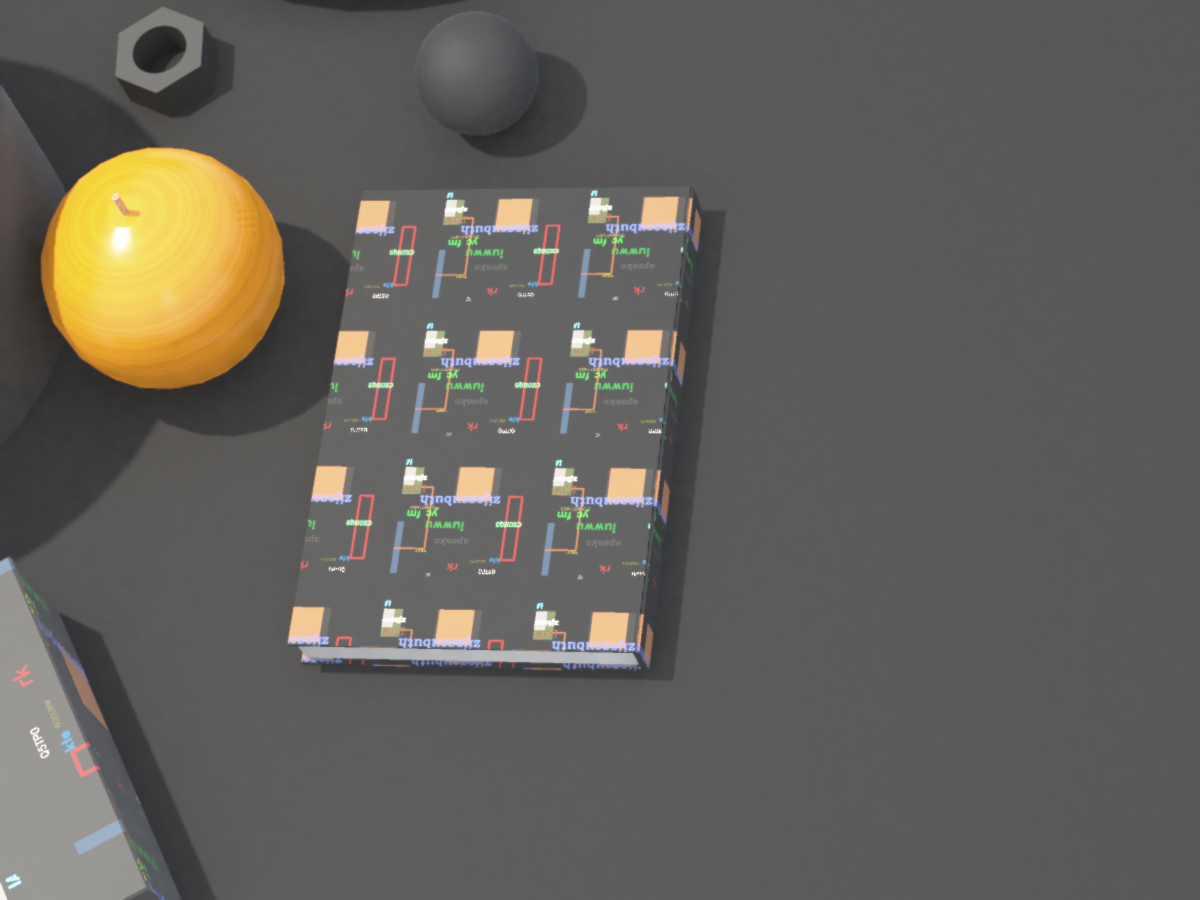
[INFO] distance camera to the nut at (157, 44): 48.6 inches.
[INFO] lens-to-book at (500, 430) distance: 44.2 inches.
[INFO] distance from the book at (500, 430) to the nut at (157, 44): 8.7 inches.
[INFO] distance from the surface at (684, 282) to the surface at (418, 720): 6.7 inches.
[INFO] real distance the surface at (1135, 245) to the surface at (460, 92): 9.2 inches.
